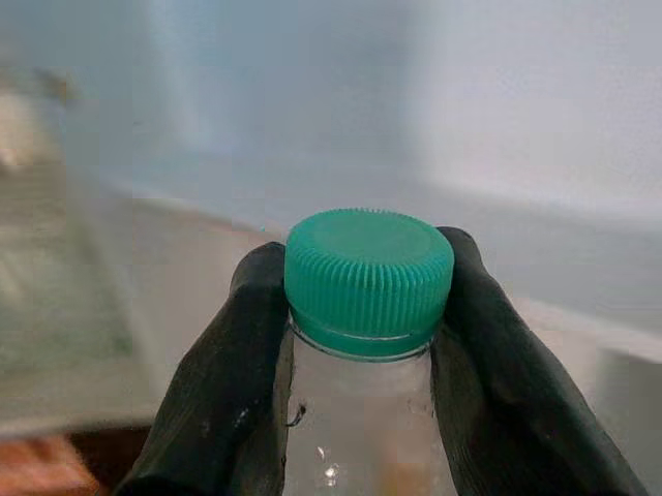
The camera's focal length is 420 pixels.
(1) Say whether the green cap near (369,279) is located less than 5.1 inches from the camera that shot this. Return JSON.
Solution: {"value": true}
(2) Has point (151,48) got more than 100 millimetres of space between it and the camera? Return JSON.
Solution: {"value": true}
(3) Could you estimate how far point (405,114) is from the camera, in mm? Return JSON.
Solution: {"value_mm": 172}
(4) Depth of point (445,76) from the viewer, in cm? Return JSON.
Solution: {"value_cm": 15.6}
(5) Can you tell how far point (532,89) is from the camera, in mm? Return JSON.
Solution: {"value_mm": 140}
